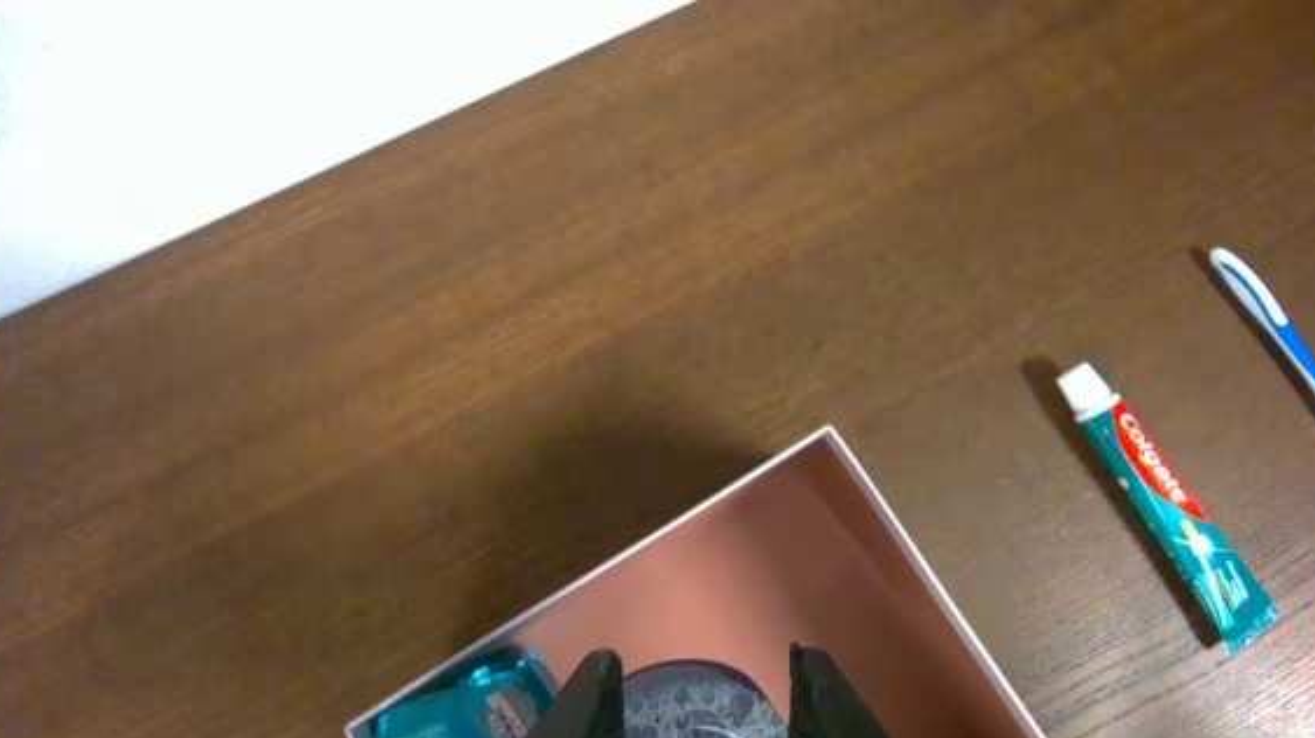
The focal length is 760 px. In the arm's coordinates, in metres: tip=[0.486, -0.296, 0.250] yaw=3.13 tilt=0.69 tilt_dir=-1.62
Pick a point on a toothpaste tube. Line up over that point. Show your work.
Toothpaste tube: pixel (1241, 610)
Where the gripper would land: (693, 628)
Gap right in the picture ≈ 0.247 m
Gap up in the picture ≈ 0.009 m
Picture right, in the arm's axes = (cos(yaw), sin(yaw)) = (cos(3.13), sin(3.13)) = (-1.000, 0.012)
Picture up, in the arm's axes = (-sin(yaw), cos(yaw)) = (-0.012, -1.000)
Move = gap right * picture right + gap up * picture up = 0.247 * (-1.000, 0.012) + 0.009 * (-0.012, -1.000) = (-0.247, -0.006) m
Target = tip + move = (0.486, -0.296) + (-0.247, -0.006) = (0.239, -0.302) m
Distance to move = sqrt((-0.247)^2 + (-0.006)^2) = 0.247 m
Lined up before the move (within 0.02 m)? 0.247 >= 0.02, so no
